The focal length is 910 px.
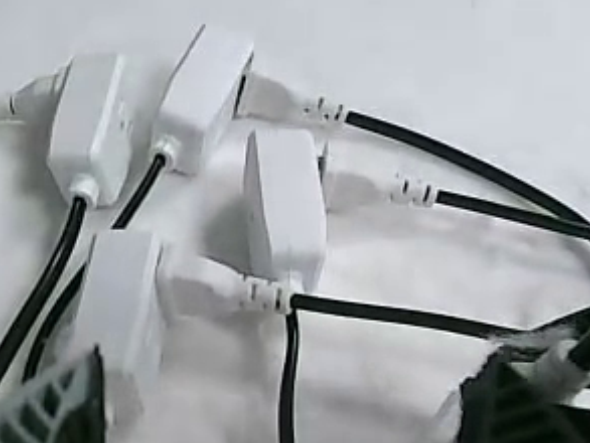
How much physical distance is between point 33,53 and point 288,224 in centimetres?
14.8

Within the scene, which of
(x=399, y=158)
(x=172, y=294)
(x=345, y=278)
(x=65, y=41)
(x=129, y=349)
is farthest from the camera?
(x=65, y=41)

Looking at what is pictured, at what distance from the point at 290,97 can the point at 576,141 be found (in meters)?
0.099

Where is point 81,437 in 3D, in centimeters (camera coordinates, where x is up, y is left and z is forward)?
(-2.6, 2.5, 10.7)

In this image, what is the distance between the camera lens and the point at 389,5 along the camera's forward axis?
37.4 centimetres

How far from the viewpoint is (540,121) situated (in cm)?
33.7

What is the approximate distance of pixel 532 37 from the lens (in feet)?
1.197

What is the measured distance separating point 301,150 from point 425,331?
0.066 metres

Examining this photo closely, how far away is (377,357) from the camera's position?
0.273m

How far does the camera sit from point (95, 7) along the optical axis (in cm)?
36.9

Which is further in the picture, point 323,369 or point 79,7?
point 79,7

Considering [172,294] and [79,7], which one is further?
[79,7]

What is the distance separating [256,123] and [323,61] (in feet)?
0.141

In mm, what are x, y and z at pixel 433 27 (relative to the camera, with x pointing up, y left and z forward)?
(76, -54, 367)

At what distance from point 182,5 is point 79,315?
0.175m

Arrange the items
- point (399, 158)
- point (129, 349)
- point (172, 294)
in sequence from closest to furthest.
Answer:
point (129, 349) < point (172, 294) < point (399, 158)

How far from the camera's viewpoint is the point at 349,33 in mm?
363

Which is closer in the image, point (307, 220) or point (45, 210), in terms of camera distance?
point (307, 220)

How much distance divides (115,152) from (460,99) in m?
0.129

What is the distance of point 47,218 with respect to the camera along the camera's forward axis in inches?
11.75

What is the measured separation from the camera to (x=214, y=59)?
1.017 feet

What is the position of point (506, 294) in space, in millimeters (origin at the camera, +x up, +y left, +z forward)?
(-22, -63, 289)

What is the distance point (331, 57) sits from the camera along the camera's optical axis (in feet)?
1.162
